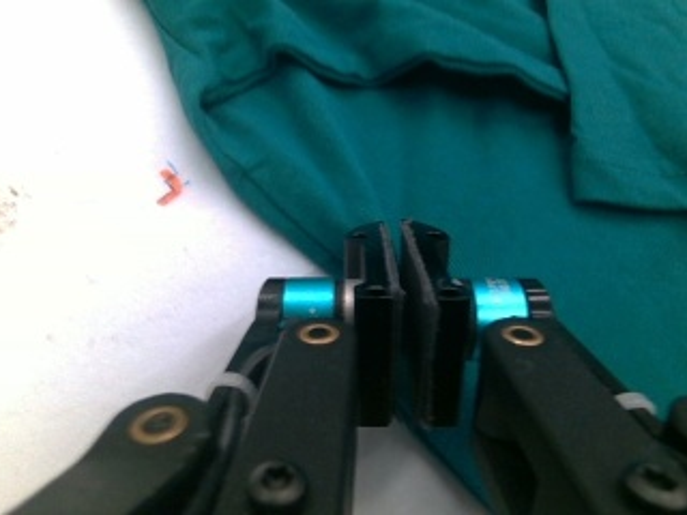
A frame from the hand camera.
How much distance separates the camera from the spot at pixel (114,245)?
Estimated at 11.4 centimetres.
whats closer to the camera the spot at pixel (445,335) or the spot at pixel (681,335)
Should be the spot at pixel (445,335).
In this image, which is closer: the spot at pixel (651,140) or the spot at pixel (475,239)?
The nearer one is the spot at pixel (475,239).
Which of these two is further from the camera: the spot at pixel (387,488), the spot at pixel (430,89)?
I'd go with the spot at pixel (430,89).
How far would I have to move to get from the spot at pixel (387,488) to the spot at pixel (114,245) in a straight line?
My estimate is 8.4 centimetres.
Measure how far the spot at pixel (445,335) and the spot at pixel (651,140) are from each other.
Somewhere around 12.1 centimetres.
